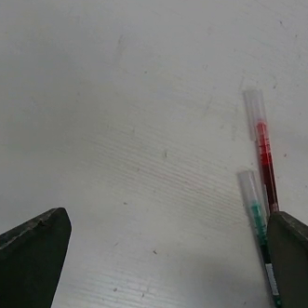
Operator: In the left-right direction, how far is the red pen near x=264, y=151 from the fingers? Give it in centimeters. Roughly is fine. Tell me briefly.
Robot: Maybe 8 cm to the right.
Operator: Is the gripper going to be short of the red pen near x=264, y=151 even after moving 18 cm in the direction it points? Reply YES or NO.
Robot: NO
